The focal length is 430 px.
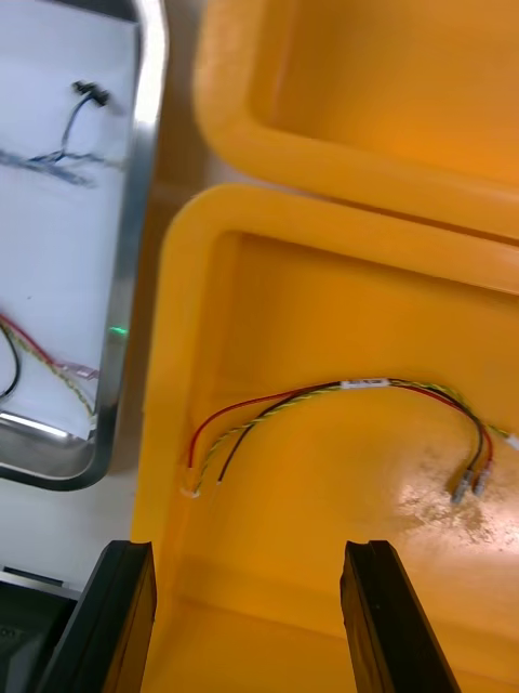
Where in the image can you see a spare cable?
(373, 382)

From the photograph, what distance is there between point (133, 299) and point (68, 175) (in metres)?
0.070

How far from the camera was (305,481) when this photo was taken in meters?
0.255

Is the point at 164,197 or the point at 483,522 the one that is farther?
the point at 483,522

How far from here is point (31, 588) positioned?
0.316 m

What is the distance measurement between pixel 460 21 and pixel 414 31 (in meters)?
0.017

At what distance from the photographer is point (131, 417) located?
9.98 inches

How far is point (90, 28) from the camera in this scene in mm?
180

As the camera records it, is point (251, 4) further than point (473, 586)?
No

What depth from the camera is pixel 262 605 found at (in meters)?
0.300

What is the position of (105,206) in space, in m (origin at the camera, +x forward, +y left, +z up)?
(0.207, 0.071, 0.068)

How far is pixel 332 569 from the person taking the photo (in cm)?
28.0

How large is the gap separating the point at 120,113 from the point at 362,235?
12.8 cm

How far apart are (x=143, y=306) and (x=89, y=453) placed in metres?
0.088

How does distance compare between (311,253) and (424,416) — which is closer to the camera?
(311,253)

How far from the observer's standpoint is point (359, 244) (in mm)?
140

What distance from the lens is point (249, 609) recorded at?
0.303 m

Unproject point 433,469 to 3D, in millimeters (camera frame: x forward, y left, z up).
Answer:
(243, -105, -70)
